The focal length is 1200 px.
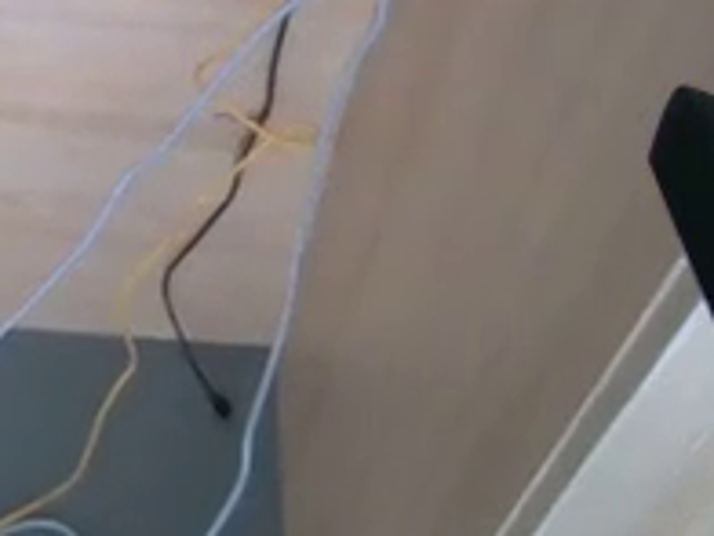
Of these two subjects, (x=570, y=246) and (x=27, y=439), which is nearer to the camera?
(x=570, y=246)

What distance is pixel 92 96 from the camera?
3.432 feet

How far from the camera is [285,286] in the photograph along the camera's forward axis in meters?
1.25

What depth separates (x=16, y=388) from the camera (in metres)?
1.23

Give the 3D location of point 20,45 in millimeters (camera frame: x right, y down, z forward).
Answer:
(-276, -182, 994)

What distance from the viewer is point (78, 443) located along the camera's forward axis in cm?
121.3

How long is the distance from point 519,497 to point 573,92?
0.21m

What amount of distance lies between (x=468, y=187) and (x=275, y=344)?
1.859 feet

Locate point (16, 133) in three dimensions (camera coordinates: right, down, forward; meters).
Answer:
(-0.299, -0.116, 1.068)

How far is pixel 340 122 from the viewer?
107.3 cm

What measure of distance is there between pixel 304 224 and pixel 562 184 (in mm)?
569

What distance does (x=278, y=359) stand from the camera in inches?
50.89

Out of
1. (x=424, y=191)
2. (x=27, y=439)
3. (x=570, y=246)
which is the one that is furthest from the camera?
(x=27, y=439)

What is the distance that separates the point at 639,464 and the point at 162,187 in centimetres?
64.7

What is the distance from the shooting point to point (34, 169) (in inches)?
43.59

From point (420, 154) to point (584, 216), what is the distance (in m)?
0.26

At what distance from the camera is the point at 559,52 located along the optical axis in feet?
2.12

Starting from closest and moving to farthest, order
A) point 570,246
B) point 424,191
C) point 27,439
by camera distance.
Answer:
point 570,246
point 424,191
point 27,439

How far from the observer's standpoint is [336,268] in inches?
41.87

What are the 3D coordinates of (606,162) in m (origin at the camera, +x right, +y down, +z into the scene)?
(0.110, -0.047, 0.588)

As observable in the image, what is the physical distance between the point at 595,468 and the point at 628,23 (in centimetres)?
19.9
